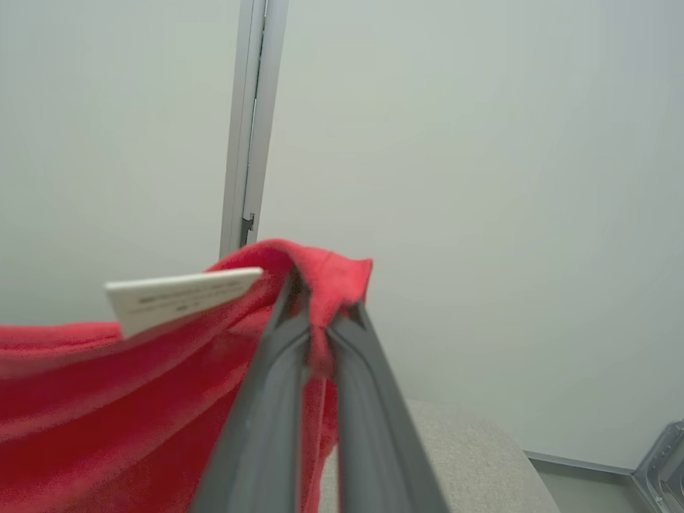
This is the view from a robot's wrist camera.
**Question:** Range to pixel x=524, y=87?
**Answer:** 23 inches

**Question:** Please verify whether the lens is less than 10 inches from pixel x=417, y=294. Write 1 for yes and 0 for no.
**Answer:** 0

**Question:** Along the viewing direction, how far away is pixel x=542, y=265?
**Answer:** 28 inches

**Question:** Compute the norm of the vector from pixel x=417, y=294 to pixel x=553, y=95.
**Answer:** 16 inches

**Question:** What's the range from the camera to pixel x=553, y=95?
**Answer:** 24 inches

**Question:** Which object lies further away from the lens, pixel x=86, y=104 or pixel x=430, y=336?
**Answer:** pixel x=430, y=336

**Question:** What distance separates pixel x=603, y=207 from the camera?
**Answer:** 26 inches

